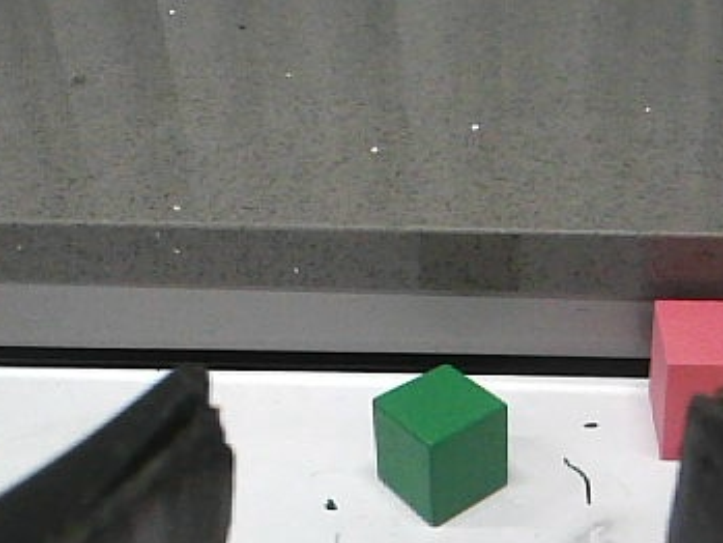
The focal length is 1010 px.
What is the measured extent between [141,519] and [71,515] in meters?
0.01

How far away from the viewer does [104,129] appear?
714mm

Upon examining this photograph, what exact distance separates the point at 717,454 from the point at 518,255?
0.46 meters

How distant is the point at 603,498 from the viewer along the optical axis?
1.631ft

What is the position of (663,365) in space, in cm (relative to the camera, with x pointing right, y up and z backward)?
(15.3, -4.8, -50.5)

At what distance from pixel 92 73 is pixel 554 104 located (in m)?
0.37

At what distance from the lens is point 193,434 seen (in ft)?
0.34

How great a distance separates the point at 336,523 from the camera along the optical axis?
500mm

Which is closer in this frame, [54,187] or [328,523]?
[328,523]

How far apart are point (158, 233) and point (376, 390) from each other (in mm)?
151

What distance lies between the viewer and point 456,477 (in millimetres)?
485

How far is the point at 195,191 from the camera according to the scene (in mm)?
613

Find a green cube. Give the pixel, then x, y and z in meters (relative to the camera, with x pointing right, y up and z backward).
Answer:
(440, 440), at (0.036, -0.077, -0.469)

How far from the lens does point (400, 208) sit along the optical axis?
57.6 cm

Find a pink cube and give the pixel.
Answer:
[719,376]

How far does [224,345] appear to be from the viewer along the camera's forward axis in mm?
618

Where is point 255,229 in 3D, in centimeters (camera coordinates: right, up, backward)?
(-5.8, 2.4, -57.0)

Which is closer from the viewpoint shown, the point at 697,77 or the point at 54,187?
the point at 54,187

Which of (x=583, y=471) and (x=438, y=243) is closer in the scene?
(x=583, y=471)
